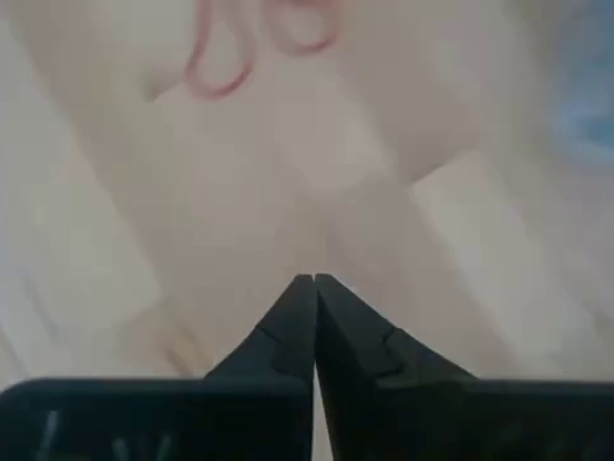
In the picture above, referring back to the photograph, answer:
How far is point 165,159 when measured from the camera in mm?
224

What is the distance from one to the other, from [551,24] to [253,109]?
0.530ft

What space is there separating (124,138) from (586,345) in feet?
0.879

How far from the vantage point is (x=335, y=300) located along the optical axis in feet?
0.285

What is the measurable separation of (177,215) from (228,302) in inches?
2.17

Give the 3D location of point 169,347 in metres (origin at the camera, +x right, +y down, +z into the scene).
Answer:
(-0.076, 0.064, 0.223)

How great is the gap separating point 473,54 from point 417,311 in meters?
0.139

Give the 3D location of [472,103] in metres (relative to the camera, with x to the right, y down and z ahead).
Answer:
(0.087, -0.067, 0.225)

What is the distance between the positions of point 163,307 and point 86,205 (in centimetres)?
7.2

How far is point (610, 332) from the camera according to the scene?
0.225 m

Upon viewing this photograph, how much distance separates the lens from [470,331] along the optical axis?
0.736 ft

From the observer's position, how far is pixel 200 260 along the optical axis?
0.224 m

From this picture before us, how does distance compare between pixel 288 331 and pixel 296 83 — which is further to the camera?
pixel 296 83

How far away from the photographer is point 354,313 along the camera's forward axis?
0.265ft

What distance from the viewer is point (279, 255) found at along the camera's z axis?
0.735 ft

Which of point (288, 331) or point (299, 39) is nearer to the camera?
point (288, 331)

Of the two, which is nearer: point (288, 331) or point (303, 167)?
point (288, 331)

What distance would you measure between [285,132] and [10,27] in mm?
171

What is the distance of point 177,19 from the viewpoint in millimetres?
224

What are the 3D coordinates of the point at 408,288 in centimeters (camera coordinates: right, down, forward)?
(5.3, 3.1, 22.4)

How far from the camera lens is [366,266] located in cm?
22.4
